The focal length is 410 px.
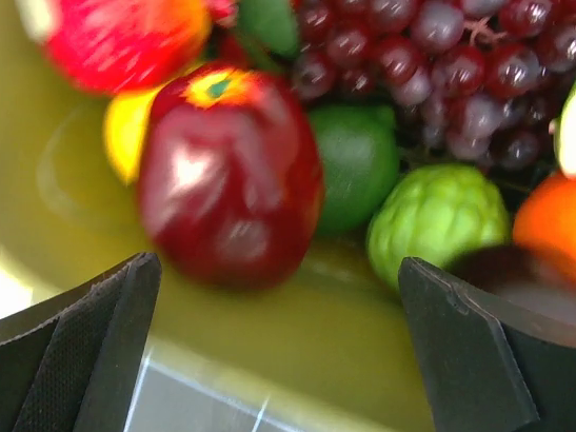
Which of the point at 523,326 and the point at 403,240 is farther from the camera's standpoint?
the point at 403,240

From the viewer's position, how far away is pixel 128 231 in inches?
6.96

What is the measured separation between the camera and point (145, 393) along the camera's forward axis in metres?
0.35

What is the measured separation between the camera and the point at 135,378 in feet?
0.41

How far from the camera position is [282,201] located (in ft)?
0.46

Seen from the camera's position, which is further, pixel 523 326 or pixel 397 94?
pixel 397 94

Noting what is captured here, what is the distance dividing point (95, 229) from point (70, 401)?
0.10 m

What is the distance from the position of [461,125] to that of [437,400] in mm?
105

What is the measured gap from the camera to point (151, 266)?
0.462 feet

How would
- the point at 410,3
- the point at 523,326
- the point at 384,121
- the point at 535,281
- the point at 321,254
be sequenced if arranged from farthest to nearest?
the point at 321,254 > the point at 384,121 > the point at 410,3 > the point at 535,281 > the point at 523,326

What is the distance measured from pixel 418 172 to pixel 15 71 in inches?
6.69

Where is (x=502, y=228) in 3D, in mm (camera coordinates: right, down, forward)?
(86, 5, 164)

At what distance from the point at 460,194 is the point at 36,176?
17.6cm

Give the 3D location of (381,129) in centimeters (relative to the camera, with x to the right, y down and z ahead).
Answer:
(4.0, -3.7, 17.5)

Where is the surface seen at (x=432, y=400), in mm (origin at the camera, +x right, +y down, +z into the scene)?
(41, 53, 118)

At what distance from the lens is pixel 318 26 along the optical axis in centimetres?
16.8

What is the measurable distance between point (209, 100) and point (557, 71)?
127 millimetres

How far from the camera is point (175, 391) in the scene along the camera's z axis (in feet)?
1.13

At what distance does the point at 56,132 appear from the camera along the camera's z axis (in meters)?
0.18

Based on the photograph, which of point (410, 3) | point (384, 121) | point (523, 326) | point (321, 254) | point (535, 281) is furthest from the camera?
point (321, 254)

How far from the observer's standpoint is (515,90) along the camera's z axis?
0.500 ft

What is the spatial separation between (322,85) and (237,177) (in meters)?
0.07

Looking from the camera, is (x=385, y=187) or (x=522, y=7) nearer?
(x=522, y=7)
